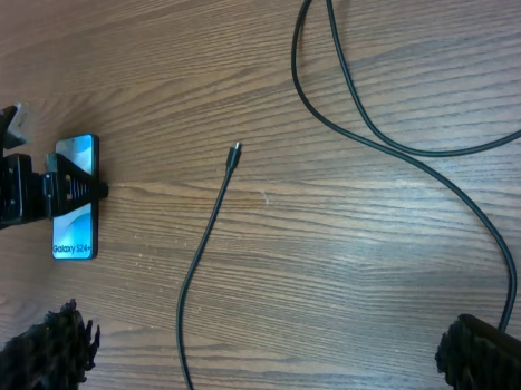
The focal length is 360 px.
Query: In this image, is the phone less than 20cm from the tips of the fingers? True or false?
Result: false
